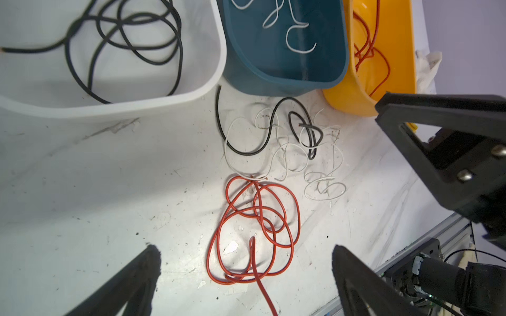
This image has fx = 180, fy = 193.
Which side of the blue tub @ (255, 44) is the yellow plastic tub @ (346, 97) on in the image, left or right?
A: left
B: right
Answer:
B
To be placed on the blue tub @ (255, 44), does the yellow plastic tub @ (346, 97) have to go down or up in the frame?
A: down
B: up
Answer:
B
